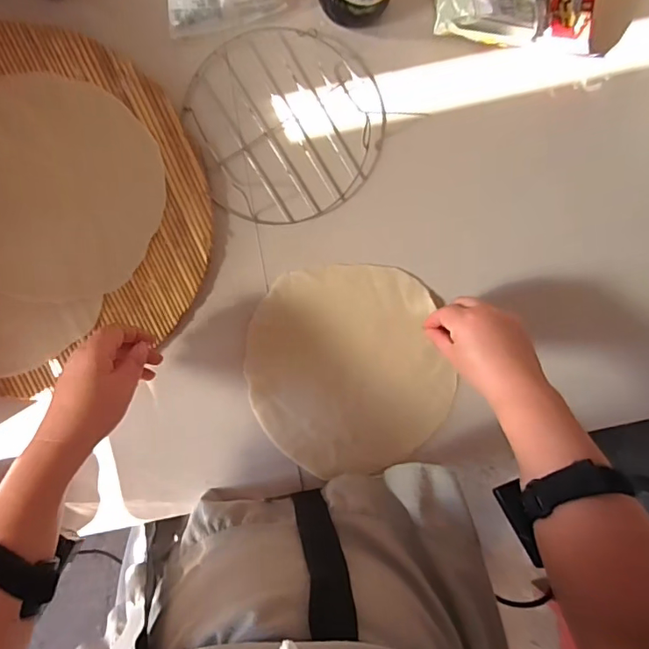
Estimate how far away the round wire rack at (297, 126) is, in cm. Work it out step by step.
Opposite edges: (182, 119), (387, 119)
Physical size: about 20.6 cm
Apparent size = 387 - 182 = 205 px
Focal length: about 500 px
Distance = focal length * physical size / apparent size = 500 * 20.6 / 205 = 50.2 cm
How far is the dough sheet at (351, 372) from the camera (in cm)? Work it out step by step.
Opposite edges: (332, 265), (330, 479)
Physical size: about 22.4 cm
Apparent size = sqrt((332 - 330)^2 + (479 - 265)^2) = 214 px
Distance = focal length * physical size / apparent size = 500 * 22.4 / 214 = 52.3 cm
